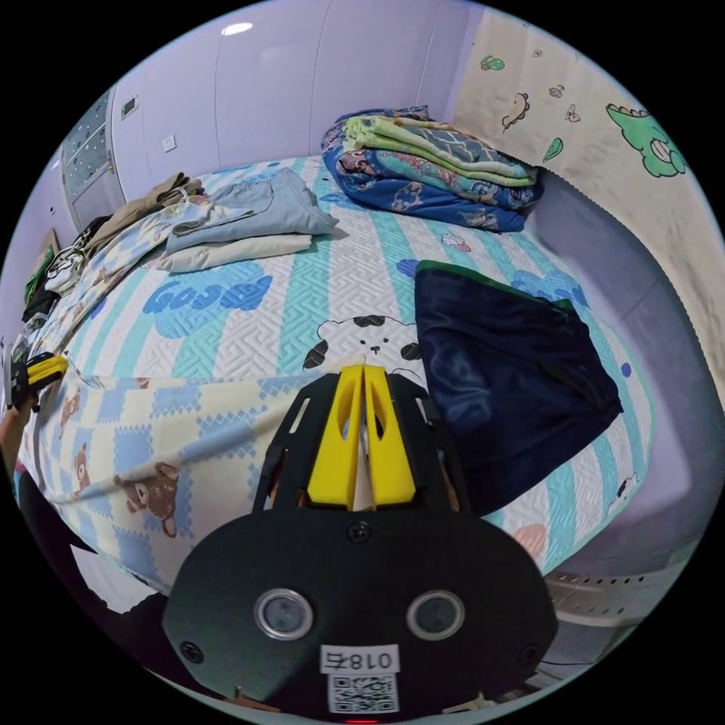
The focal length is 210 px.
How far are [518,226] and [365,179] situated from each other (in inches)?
17.66

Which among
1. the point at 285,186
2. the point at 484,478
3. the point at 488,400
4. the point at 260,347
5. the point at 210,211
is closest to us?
the point at 484,478

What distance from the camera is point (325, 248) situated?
322mm

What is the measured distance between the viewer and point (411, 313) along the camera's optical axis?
269 millimetres

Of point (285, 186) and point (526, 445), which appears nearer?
point (526, 445)

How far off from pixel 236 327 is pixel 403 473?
250 mm

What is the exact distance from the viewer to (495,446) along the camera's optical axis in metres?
0.154

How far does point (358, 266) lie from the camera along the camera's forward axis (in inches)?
11.95

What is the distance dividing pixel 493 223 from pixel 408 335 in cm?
47.8

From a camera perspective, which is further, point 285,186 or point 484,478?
point 285,186

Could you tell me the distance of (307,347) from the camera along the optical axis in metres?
0.229

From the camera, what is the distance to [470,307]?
24.8 cm

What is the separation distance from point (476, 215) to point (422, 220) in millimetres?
148

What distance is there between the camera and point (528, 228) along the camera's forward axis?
1.445 feet

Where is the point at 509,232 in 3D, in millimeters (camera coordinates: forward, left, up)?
(448, -410, 392)

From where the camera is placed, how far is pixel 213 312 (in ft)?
0.767

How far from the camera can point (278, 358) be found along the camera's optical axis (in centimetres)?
21.8

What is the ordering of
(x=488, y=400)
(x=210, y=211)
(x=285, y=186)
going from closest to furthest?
(x=488, y=400) → (x=210, y=211) → (x=285, y=186)

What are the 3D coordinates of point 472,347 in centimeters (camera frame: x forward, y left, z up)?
(22.1, -12.0, 2.6)

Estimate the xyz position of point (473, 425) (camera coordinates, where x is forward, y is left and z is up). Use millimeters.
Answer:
(166, -93, -48)

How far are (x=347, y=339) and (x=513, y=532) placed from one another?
0.269m

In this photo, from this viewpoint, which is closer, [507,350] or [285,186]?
[507,350]

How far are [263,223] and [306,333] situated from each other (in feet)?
0.758
